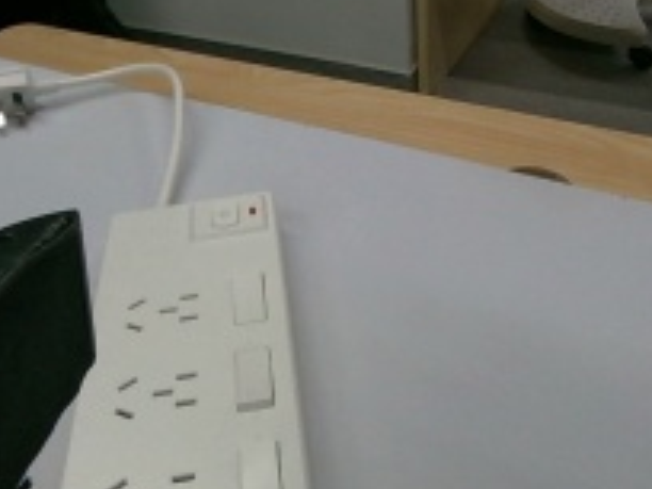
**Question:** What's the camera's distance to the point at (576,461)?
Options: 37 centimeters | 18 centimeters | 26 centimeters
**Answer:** 26 centimeters

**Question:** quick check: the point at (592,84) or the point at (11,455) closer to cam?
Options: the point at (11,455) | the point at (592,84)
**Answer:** the point at (11,455)

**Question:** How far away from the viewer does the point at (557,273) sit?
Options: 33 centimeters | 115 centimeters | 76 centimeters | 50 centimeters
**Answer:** 33 centimeters

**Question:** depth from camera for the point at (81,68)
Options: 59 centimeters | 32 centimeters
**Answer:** 59 centimeters

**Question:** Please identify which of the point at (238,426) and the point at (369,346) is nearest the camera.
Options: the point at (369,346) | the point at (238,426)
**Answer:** the point at (238,426)

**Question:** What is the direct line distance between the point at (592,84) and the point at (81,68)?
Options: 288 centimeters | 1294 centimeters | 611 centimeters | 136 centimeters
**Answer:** 136 centimeters

